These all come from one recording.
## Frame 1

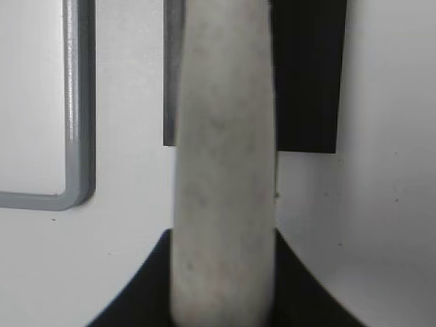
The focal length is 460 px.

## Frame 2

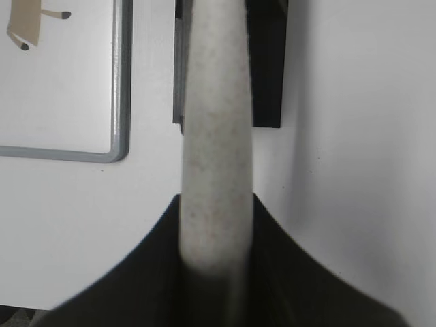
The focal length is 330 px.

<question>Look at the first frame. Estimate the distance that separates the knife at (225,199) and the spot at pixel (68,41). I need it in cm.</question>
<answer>Approximately 16.0 centimeters.</answer>
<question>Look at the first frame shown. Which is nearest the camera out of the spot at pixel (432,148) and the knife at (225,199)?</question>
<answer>The knife at (225,199) is nearer the lens.</answer>
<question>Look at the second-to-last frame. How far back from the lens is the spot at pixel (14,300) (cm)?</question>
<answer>23.9 centimeters, roughly.</answer>
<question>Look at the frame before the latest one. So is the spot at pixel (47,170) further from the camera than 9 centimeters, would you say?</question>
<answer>yes</answer>
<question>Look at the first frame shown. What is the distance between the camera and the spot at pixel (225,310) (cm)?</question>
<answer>It's 7.5 centimeters away.</answer>
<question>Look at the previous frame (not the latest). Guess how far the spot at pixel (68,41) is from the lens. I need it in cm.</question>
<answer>The spot at pixel (68,41) sits about 20.4 centimeters away.</answer>
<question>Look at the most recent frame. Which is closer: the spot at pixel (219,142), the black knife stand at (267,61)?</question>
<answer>The spot at pixel (219,142), it seems.</answer>
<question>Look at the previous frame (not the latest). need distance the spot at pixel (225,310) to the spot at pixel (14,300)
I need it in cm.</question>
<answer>20.0 centimeters or so.</answer>
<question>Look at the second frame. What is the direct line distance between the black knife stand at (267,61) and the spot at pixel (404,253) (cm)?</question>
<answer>Around 17.0 centimeters, point to point.</answer>
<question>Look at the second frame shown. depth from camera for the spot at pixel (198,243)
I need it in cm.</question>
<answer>Roughly 7.6 centimeters.</answer>
